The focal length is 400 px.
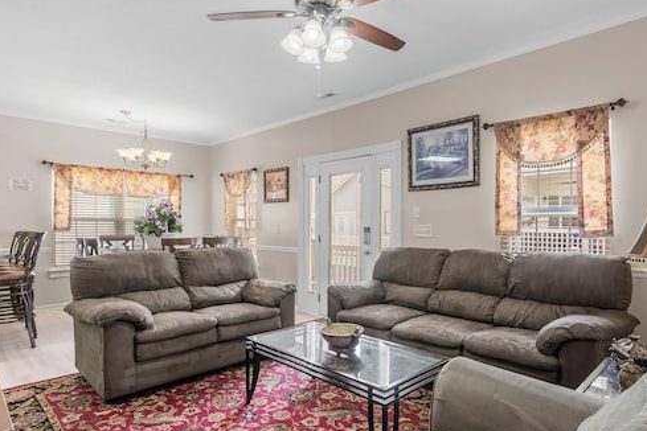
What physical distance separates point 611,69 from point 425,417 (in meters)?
2.88

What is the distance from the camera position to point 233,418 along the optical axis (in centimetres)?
248

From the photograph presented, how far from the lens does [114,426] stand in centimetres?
243

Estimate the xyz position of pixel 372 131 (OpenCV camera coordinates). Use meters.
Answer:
(0.59, -0.98, 4.65)

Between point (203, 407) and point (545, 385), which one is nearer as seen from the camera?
point (545, 385)

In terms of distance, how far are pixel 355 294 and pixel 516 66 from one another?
2.46 metres

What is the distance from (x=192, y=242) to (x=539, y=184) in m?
3.96

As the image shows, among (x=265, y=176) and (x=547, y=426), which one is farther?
(x=265, y=176)

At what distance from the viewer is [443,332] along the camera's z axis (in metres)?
2.67

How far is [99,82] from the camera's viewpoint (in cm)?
446

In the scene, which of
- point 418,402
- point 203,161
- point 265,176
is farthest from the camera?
point 203,161

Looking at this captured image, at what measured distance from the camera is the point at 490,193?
356 centimetres

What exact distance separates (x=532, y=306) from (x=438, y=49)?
231 cm

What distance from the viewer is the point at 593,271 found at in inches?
102

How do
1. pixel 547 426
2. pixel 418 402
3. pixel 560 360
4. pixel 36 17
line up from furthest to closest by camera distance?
pixel 36 17 > pixel 418 402 > pixel 560 360 > pixel 547 426

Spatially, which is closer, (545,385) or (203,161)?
(545,385)

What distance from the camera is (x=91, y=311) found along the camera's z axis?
277 centimetres

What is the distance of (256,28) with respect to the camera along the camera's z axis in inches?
126

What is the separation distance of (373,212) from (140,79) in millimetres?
2838

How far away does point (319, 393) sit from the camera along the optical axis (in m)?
2.81

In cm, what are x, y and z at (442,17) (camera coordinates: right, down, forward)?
(90, -147, 295)

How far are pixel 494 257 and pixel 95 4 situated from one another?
348cm

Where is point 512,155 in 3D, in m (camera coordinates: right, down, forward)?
(1.66, -0.52, 3.34)
